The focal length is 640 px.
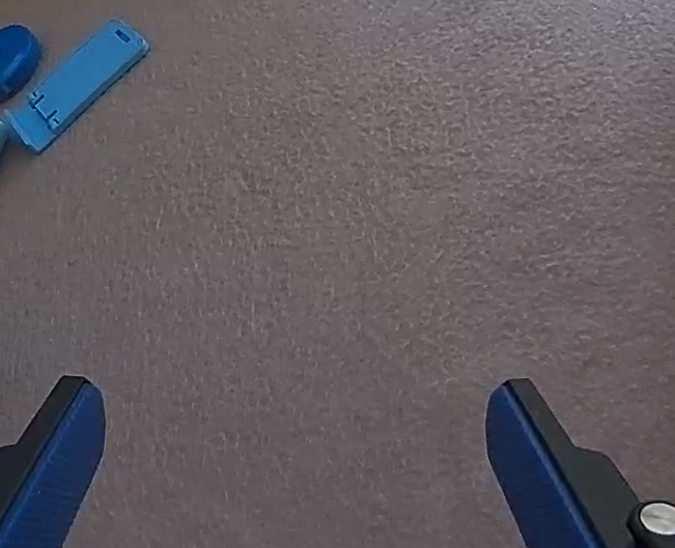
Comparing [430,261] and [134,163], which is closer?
[430,261]

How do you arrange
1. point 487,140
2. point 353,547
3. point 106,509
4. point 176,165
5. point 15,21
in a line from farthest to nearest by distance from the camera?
point 15,21, point 176,165, point 487,140, point 106,509, point 353,547

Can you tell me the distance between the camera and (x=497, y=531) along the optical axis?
0.181 metres

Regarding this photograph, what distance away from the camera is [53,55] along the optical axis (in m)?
0.308

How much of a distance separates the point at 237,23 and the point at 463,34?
10.7cm

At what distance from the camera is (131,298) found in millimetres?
239

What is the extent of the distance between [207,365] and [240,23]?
162 millimetres

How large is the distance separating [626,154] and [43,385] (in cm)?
24.1

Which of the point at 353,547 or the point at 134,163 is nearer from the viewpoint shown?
the point at 353,547

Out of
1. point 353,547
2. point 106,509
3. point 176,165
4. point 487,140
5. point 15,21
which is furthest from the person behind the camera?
point 15,21

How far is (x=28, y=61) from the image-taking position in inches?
11.80

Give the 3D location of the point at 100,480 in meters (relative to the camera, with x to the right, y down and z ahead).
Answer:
(-0.085, 0.077, 0.214)

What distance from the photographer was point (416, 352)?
0.208 metres

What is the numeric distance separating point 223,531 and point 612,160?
0.187 m

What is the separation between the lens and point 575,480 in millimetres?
83

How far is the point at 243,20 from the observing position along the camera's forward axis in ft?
0.925

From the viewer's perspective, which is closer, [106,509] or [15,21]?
[106,509]

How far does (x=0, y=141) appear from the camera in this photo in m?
0.273

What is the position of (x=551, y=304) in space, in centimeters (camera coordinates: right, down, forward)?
(7.1, 1.1, 20.3)

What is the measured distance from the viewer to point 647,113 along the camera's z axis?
219mm

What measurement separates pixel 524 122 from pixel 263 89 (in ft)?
0.360

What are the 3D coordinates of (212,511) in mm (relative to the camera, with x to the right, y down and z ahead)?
(-41, 81, 202)

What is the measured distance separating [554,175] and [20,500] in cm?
19.9
